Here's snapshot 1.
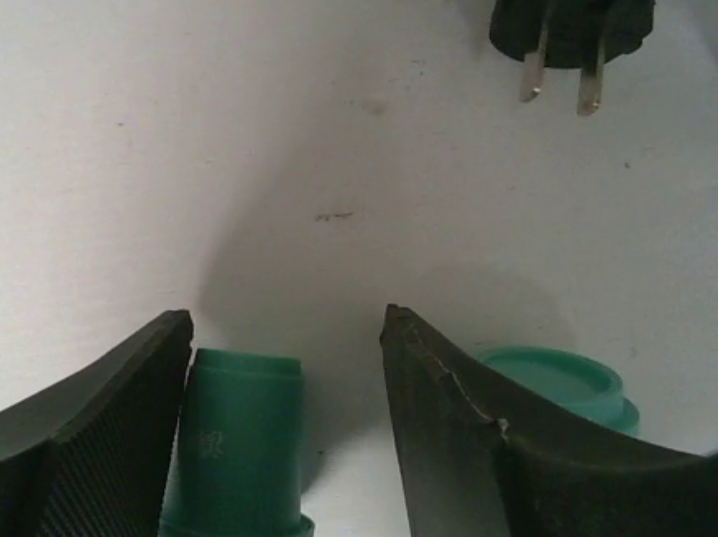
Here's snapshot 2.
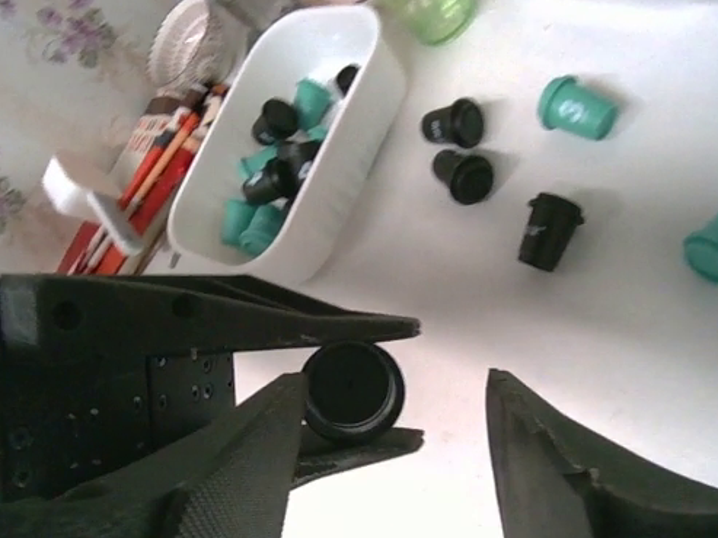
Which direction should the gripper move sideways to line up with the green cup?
right
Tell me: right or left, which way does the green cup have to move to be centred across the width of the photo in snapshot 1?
right
